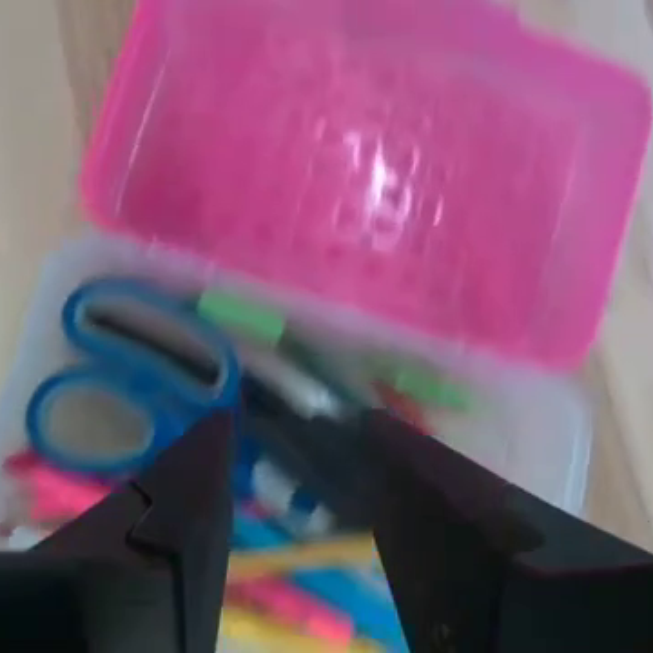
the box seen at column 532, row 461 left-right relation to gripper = right
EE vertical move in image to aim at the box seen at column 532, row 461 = down
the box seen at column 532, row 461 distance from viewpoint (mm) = 262
